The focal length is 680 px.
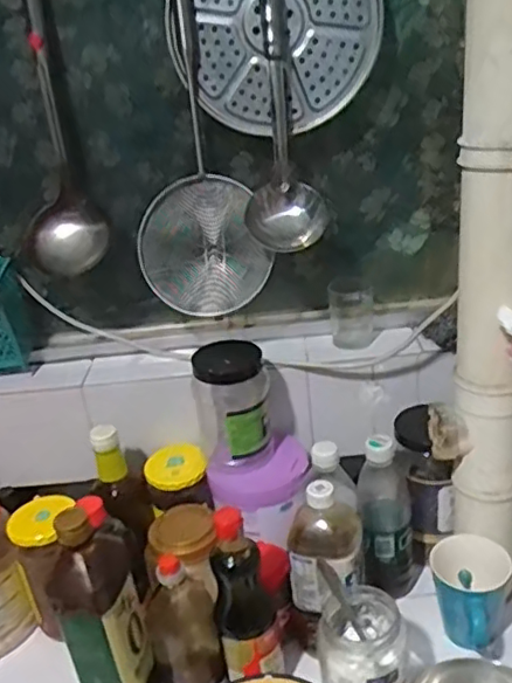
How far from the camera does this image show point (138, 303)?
934mm

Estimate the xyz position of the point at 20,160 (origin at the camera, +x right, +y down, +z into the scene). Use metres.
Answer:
(-0.309, -0.237, 0.910)

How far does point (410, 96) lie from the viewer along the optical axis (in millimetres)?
852

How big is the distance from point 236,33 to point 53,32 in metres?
0.22

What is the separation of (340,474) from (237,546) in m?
0.18

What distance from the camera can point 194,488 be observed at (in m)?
0.88

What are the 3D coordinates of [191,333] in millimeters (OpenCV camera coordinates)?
(-92, -10, 964)

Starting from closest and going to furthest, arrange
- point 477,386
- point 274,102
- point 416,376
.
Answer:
point 477,386, point 274,102, point 416,376

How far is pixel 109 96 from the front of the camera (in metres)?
0.87

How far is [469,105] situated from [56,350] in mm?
624

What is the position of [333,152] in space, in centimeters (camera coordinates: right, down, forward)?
(9.9, -24.0, 86.7)

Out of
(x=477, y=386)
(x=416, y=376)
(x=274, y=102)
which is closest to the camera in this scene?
(x=477, y=386)

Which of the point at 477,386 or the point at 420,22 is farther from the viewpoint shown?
the point at 420,22

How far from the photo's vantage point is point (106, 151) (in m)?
0.88

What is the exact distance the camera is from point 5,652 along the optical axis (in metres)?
0.86

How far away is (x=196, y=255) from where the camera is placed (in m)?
0.91

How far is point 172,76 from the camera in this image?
84.2cm

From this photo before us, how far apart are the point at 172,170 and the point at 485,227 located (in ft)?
1.36

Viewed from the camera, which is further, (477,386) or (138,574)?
(138,574)

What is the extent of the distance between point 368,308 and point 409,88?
0.28m

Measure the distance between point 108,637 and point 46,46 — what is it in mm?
670

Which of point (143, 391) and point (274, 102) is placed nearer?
point (274, 102)

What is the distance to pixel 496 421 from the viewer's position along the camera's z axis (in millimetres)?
731
